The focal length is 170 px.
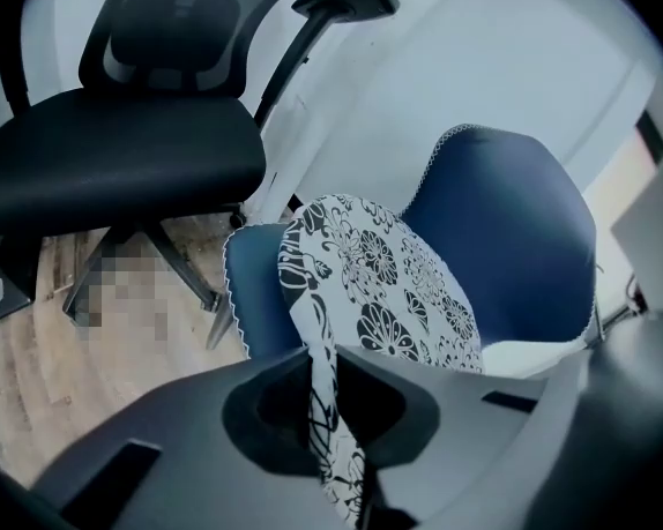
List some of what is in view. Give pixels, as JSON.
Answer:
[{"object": "blue chair", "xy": [519, 239]}]

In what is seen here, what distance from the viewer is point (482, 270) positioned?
0.968 ft

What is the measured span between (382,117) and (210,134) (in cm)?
58.2

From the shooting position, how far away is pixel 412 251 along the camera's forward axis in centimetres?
29.6

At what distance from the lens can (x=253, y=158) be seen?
0.647 ft

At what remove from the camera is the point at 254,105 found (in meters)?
0.58

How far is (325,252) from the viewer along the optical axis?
13.9cm

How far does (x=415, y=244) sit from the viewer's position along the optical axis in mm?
310

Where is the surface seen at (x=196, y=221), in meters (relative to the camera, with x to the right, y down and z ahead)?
(-0.552, -0.178, 0.590)

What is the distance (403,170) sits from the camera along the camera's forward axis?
528 mm

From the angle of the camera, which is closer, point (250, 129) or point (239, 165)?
point (239, 165)

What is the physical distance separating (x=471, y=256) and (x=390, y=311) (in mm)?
251

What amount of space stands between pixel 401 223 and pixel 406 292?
134mm

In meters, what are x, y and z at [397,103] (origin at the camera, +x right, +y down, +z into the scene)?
(0.236, -0.548, 0.443)

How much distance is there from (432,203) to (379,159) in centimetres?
34.6

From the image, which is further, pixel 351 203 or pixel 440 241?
pixel 440 241

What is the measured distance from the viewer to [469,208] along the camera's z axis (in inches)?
11.12

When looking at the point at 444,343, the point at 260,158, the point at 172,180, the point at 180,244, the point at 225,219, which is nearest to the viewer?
the point at 172,180
